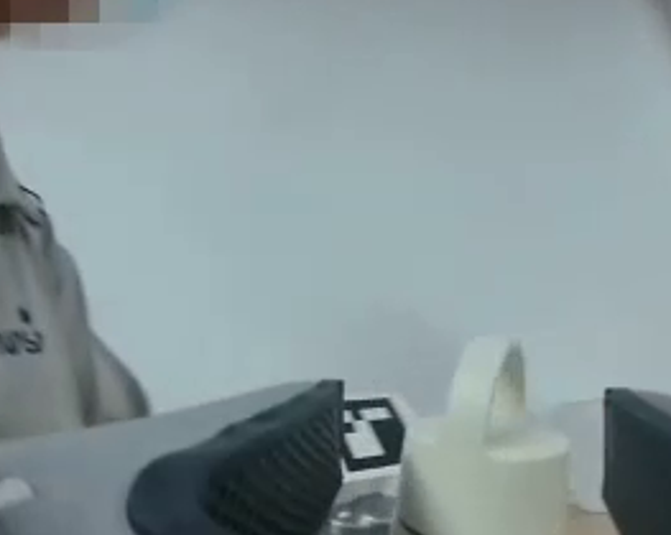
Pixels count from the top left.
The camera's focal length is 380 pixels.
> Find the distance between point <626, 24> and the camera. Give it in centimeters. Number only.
83.4
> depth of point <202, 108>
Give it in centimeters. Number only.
80.3
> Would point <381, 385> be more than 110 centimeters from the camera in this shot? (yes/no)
No.
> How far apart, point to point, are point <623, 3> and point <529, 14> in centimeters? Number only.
44.3
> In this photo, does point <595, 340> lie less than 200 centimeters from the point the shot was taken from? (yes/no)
Yes.
